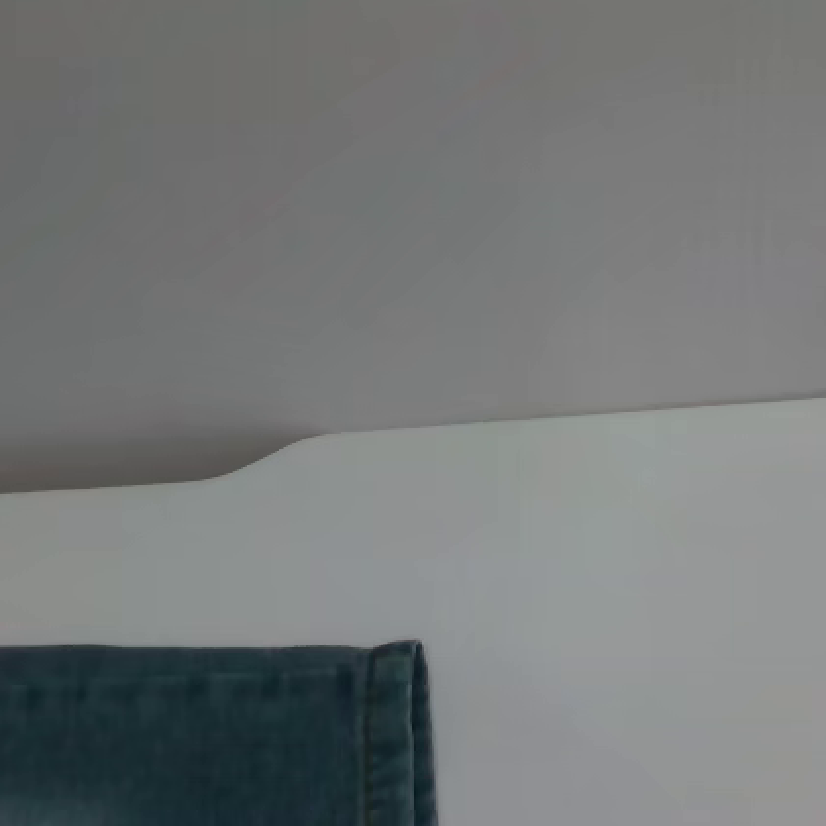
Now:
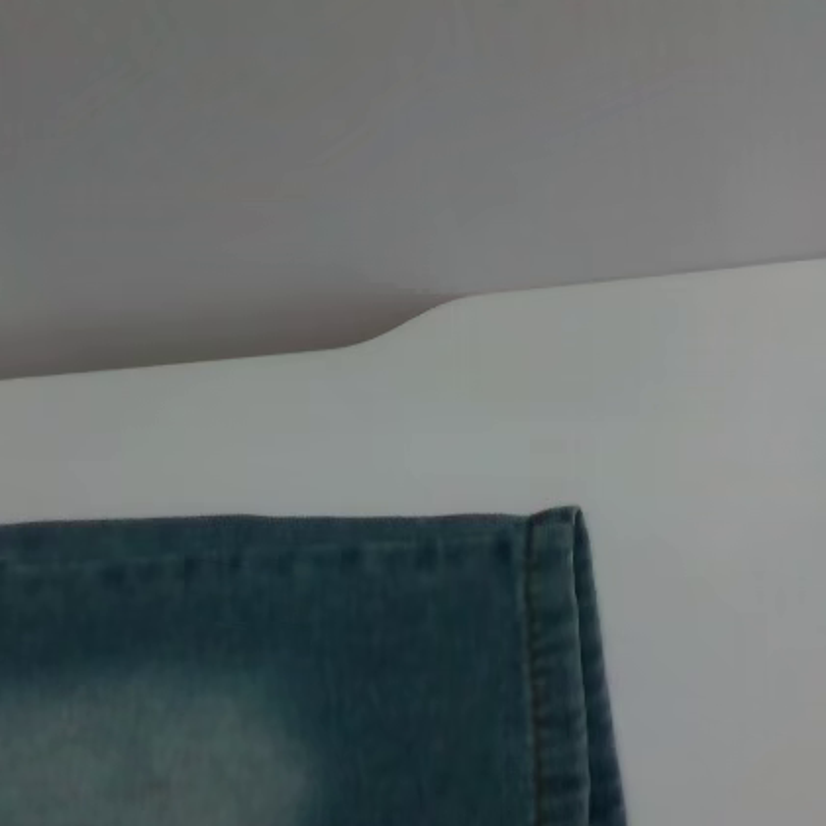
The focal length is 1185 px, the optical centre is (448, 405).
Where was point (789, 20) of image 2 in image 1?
[610, 211]
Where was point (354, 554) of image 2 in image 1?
[199, 685]
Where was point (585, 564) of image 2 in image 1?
[421, 697]
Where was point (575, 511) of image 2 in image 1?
[416, 644]
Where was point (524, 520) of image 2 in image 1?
[367, 653]
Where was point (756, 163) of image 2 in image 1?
[586, 329]
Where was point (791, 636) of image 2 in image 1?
[606, 768]
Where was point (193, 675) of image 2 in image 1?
[31, 807]
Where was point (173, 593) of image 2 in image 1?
[16, 723]
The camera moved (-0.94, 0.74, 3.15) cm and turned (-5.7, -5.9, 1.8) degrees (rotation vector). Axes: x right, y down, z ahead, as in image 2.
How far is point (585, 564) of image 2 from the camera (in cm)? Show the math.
Same point in image 1: (421, 697)
Lens distortion: small
Without the rotation = (421, 697) rotated by (5.7, 5.9, -1.8) degrees = (550, 574)
Shift in x = 550 - 585 = -35 px
Pixels from centre = 550 - 448 = 102 px
Depth = (focal length · move right - pixels from centre · move ahead) / shift = (1185 · (-0.94) - 102 · 3.15) / (-35) = (-1113.9 - 321.3) / (-35) = -1435.2 / (-35) = 41.0 cm
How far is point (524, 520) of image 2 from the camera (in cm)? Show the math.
Same point in image 1: (367, 653)
Lens distortion: small
Without the rotation = (367, 653) rotated by (5.7, 5.9, -1.8) degrees = (495, 532)
Shift in x = 495 - 524 = -29 px
Pixels from centre = 495 - 448 = 47 px
Depth = (focal length · move right - pixels from centre · move ahead) / shift = (1185 · (-0.94) - 47 · 3.15) / (-29) = (-1113.9 - 148.05) / (-29) = -1261.95 / (-29) = 43.5 cm
